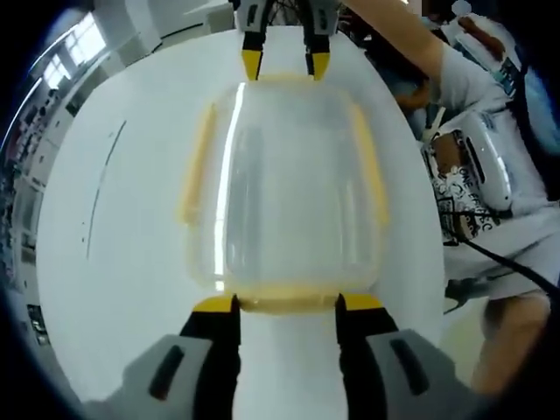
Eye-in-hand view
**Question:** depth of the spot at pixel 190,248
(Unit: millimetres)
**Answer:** It's roughly 184 mm from the lens.

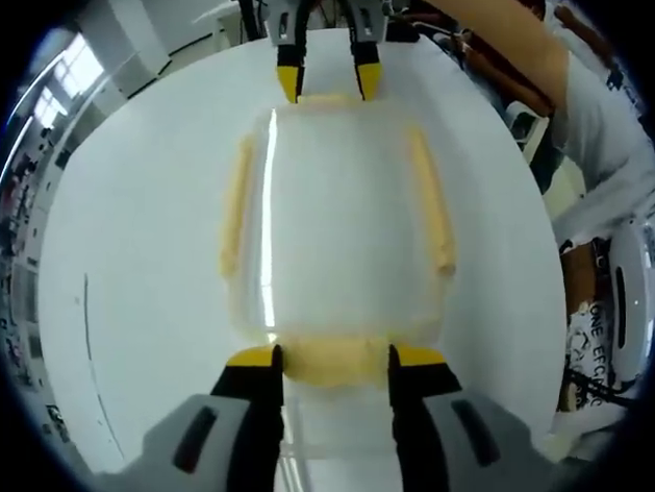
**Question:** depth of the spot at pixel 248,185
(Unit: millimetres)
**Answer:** It's roughly 163 mm from the lens.

